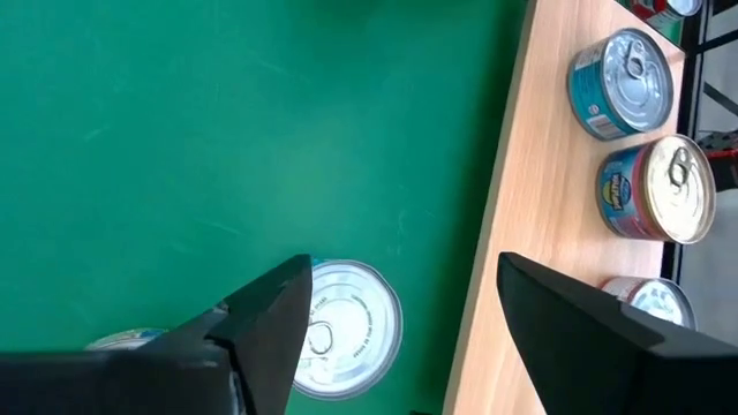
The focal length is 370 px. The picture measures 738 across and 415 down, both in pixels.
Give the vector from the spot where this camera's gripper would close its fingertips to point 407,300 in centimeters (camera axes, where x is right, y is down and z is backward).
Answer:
(2.0, 5.5, -18.2)

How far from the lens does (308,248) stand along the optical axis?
0.867ft

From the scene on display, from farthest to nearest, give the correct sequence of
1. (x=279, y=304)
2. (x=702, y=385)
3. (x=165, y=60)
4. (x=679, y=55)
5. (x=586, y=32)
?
(x=679, y=55)
(x=586, y=32)
(x=165, y=60)
(x=279, y=304)
(x=702, y=385)

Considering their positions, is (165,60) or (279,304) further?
(165,60)

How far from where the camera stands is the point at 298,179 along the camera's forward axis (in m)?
0.265

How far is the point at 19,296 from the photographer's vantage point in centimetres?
20.1

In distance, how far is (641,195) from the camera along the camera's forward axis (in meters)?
0.281

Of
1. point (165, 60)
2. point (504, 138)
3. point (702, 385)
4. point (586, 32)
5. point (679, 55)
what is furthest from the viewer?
point (679, 55)

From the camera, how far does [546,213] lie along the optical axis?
0.294 m

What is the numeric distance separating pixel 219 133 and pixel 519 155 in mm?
217

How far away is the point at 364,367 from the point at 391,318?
1.36 inches

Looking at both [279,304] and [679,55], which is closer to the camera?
[279,304]

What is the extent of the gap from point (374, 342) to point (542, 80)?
9.53 inches

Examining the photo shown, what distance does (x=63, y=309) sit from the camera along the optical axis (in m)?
0.208

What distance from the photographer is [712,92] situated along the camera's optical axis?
0.468m

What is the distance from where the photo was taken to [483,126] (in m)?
0.332

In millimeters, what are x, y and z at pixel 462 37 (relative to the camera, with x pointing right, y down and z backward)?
(84, -148, -331)

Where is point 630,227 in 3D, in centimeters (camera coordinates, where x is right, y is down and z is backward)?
(21.2, 1.8, -30.2)

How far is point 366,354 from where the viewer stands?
0.792 ft

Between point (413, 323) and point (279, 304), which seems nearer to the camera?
point (279, 304)

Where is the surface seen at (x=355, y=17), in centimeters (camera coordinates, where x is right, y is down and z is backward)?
(-0.9, -14.6, -29.2)

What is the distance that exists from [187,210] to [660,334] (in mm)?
239

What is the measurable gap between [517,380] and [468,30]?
0.952 feet

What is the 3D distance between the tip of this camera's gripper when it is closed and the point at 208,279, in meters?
0.172

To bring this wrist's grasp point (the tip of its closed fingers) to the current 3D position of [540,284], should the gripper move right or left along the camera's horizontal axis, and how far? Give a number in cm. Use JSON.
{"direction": "right", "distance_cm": 2.8}

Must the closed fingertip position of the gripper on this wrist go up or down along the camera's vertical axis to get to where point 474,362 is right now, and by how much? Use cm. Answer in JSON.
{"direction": "down", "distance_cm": 9.0}

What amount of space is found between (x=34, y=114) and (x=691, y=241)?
45.3 centimetres
